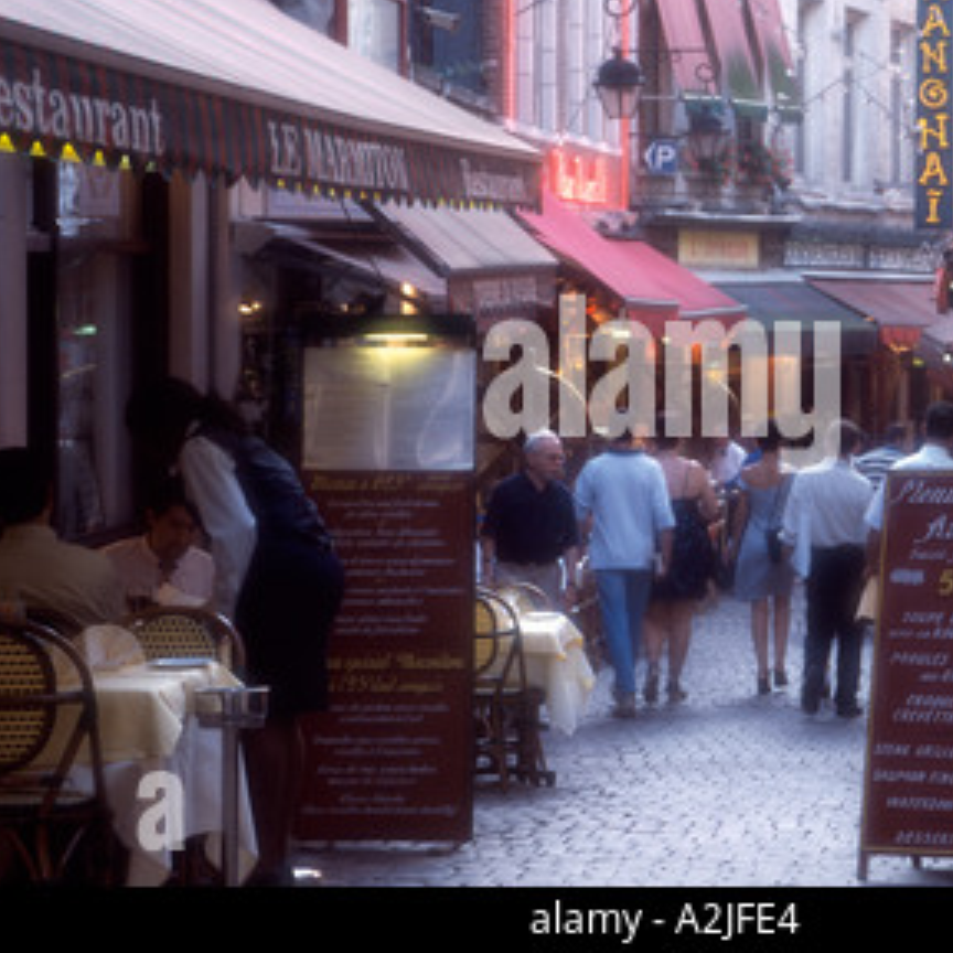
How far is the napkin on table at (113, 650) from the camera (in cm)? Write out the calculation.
Edge pixels: (82, 650), (144, 650)
True size ≈ 18.7 cm
Size in the image = 144 - 82 = 62 px
Focal length ≈ 2830 px
Distance from the camera = focal length · true size / size in the image = 2830 · 18.7 / 62 = 853.6 cm
